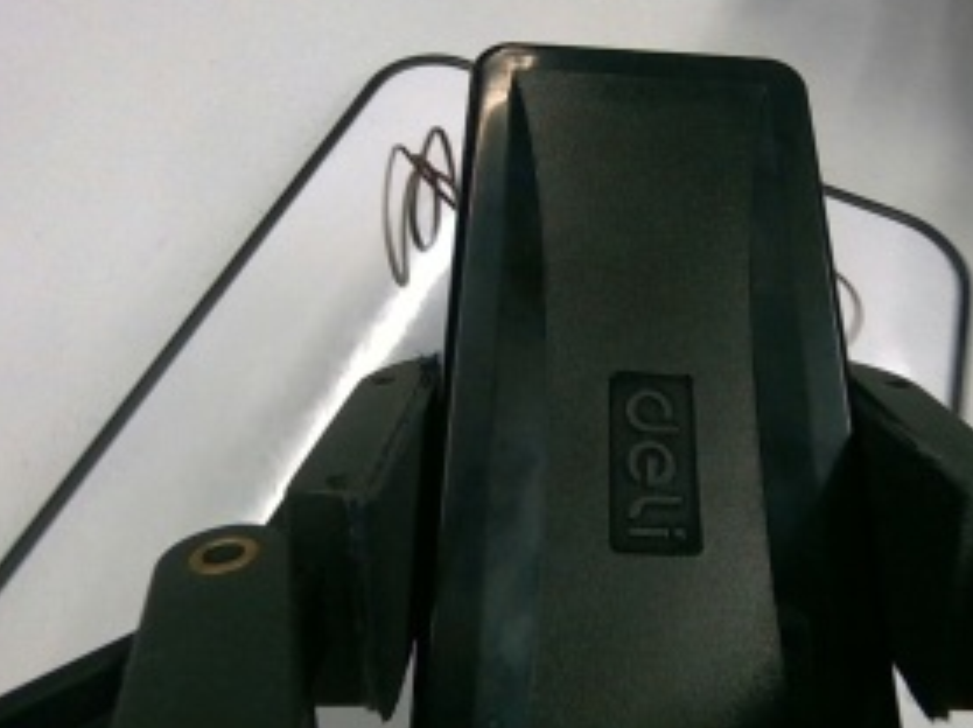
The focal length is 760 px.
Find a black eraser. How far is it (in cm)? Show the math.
Location: (635, 439)
Edges: (449, 414), (848, 414)
Size in the image = 848 − 449 = 399 px
Actual size ≈ 4.2 cm
Distance from the camera = focal length × actual size / size in the image = 760 × 4.2 / 399 = 8.0 cm
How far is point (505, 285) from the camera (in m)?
0.083
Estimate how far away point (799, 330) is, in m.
0.084
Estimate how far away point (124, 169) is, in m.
0.183
